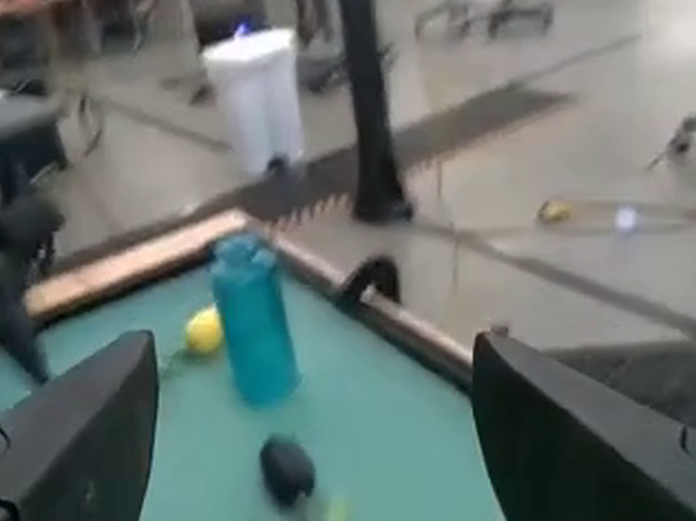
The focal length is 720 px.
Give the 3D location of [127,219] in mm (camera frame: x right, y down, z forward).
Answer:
(-1057, -196, 3313)

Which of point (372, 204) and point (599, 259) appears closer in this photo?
point (599, 259)

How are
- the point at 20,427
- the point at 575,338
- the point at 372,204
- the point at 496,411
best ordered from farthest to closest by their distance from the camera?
the point at 372,204, the point at 575,338, the point at 496,411, the point at 20,427

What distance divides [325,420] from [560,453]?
1.590ft

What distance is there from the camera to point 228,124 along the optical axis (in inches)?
141.85

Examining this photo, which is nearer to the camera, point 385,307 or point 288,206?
point 385,307

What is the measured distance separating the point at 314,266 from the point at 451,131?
3147 mm

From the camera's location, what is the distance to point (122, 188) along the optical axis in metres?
3.695

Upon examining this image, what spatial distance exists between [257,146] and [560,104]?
5.205 feet

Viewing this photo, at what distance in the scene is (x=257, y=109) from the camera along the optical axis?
351.8cm

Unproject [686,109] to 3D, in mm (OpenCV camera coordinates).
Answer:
(1513, -690, 3442)

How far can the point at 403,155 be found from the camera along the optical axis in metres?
3.588

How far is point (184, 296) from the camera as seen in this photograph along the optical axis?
750 millimetres

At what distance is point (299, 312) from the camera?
0.700 metres

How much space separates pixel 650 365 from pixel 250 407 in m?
0.652

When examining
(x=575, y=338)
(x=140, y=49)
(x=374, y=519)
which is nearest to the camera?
(x=374, y=519)

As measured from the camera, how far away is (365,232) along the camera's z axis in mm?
2864

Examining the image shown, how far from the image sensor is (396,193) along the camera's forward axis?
9.735 ft

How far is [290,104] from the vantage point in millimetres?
3623

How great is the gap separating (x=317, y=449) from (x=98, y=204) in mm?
3232

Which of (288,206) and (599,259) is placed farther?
(288,206)

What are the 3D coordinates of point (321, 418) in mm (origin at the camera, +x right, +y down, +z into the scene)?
(-22, 122, 561)

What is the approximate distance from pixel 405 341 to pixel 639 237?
7.004 feet
